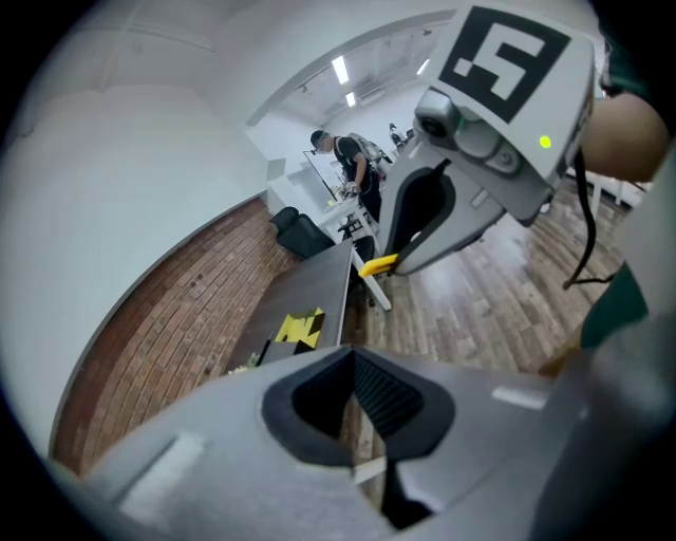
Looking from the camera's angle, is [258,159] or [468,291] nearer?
[468,291]

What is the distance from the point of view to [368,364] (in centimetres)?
9.5

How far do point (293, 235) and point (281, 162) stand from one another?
2.998 ft

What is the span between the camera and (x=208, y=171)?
88.7 centimetres

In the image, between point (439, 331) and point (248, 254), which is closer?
point (439, 331)

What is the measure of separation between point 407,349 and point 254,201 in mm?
1910

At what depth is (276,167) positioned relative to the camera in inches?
58.42

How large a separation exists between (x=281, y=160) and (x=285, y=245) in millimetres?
1035

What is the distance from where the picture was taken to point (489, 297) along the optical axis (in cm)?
91.2

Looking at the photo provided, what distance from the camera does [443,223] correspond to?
0.098 metres

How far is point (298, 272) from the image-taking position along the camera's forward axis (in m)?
1.129

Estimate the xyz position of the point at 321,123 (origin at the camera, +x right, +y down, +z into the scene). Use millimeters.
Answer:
(-709, -4733, 4110)

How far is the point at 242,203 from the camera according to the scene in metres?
1.196

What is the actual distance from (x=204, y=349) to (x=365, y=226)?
5.778ft

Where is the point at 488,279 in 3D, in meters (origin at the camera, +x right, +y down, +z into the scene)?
(1.140, 0.088, 1.000)

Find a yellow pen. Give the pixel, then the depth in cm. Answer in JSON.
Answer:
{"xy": [375, 266], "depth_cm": 12.9}

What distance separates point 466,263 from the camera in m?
1.227

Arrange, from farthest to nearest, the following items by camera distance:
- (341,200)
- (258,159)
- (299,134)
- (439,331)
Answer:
(299,134)
(341,200)
(258,159)
(439,331)

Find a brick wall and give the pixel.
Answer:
[169, 328]

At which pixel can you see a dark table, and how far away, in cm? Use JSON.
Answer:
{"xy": [316, 280], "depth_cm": 89.2}
